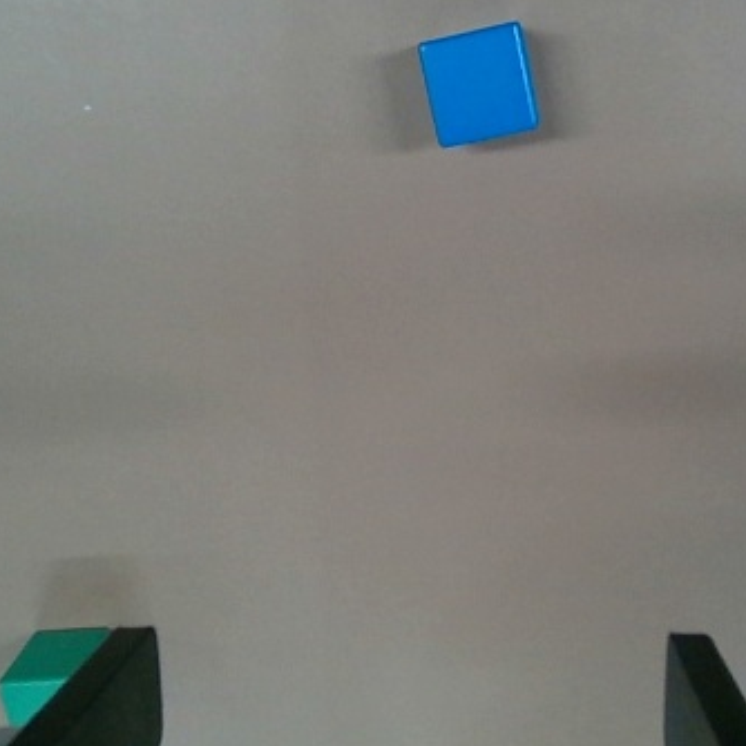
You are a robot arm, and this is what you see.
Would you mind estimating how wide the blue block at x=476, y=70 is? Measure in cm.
4.8
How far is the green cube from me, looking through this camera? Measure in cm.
53.6
